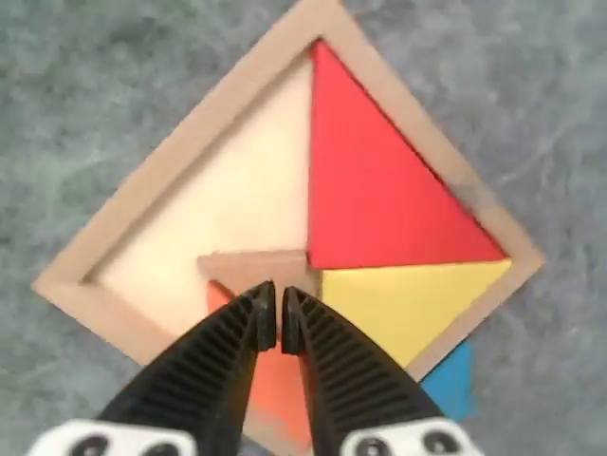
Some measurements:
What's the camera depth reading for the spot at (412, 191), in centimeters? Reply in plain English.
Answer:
Depth: 13.8 centimeters.
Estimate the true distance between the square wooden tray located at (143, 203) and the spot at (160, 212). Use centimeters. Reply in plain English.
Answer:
roughly 0.6 centimeters
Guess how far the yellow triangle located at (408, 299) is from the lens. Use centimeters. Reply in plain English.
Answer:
14.7 centimeters from the camera.
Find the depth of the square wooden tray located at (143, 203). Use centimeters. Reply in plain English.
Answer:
I'd say 13.0 centimeters.
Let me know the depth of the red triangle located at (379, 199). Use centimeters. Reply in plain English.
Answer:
Estimated at 13.7 centimeters.
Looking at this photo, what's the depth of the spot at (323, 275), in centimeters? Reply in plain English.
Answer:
Close to 14.0 centimeters.
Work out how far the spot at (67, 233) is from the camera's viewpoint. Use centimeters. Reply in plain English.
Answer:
About 13.4 centimeters from the camera.
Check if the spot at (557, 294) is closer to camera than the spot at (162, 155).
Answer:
no
